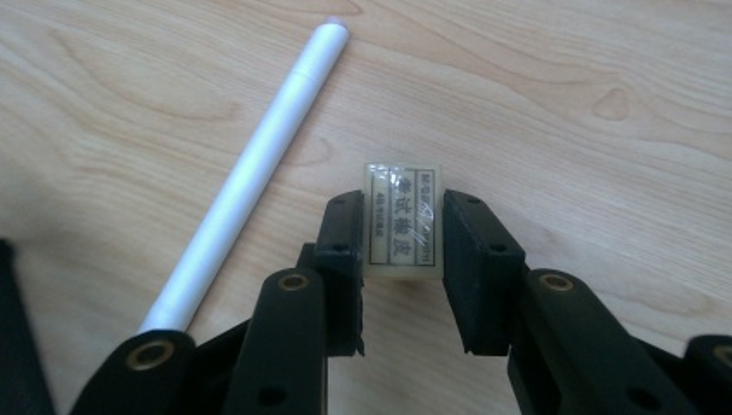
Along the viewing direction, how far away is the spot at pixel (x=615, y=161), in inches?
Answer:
5.2
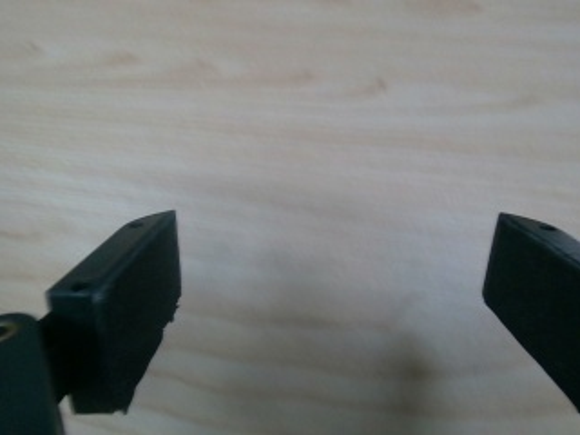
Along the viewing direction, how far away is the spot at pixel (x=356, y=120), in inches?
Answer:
6.5
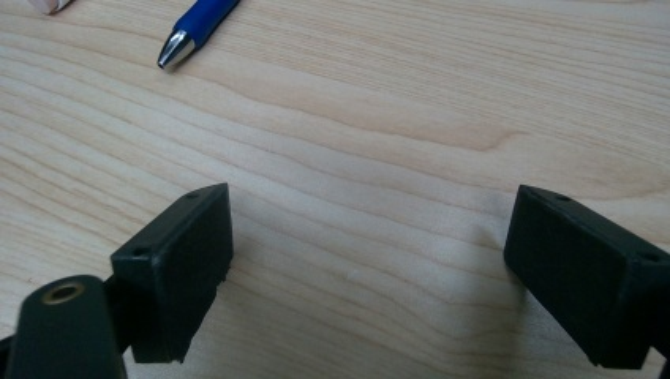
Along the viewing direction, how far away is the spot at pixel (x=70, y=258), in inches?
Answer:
4.0
